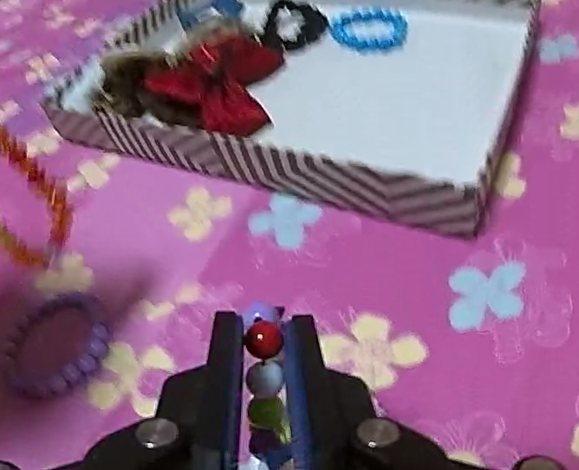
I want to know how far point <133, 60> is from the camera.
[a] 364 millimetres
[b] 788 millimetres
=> a
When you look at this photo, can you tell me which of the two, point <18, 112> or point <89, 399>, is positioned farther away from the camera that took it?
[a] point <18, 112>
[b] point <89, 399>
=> a
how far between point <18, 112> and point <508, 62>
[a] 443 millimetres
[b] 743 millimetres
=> a
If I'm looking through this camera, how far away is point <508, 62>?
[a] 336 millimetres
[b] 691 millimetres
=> a
